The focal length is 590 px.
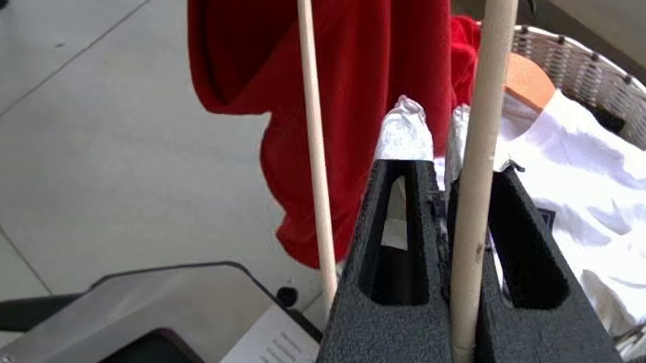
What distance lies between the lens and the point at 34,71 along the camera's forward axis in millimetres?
1095

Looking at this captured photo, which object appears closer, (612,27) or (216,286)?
(216,286)

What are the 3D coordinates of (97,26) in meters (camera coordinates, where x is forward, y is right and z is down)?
(1.112, -0.407, -0.285)

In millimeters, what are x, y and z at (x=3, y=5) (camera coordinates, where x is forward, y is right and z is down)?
(1155, -595, -330)

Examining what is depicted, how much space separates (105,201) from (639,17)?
33.84 inches

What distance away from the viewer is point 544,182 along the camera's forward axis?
0.536 meters

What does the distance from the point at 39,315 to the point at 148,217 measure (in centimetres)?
29.3

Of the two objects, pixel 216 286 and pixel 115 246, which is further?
pixel 115 246

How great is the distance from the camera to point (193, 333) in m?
0.640

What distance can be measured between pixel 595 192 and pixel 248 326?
36.9cm

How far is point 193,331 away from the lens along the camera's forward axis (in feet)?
2.102

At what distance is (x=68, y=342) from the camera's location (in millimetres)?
660

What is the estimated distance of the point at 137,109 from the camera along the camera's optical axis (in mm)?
1041

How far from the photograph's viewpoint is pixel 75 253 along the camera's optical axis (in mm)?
968

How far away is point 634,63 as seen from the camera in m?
0.873

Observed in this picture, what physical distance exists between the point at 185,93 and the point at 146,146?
4.39 inches

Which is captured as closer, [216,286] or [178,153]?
[216,286]

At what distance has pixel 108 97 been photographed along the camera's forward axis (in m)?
1.057

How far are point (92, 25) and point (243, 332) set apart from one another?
73.6cm

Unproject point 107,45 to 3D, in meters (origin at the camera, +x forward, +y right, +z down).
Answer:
(1.094, -0.382, -0.245)

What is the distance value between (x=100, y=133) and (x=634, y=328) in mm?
864
